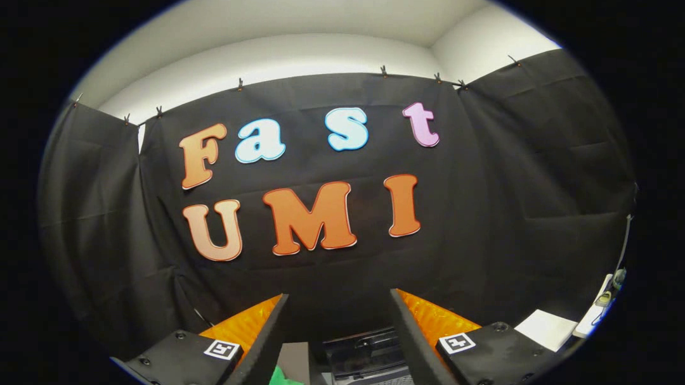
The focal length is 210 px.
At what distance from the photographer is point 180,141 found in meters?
0.846

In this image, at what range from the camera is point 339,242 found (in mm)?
880

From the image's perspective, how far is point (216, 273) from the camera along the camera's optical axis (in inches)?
32.74

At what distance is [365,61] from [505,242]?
1.454m

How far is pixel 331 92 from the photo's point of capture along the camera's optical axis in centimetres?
94.7

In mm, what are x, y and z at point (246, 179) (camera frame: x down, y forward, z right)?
(-76, 866, -430)

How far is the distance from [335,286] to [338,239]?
0.261 meters

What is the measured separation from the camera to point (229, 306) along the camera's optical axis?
82.6cm

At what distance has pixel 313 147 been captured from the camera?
0.908m

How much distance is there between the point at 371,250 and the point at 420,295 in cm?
40.7

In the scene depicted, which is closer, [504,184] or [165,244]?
[165,244]

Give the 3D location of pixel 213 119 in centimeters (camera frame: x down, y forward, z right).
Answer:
(-46.1, 87.9, -66.7)

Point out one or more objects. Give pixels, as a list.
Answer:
- white sheet (545, 328)
- grey mat (297, 372)

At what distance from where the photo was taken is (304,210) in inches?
34.37

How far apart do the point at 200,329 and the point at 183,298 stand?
24.9cm

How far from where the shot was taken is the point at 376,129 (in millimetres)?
943
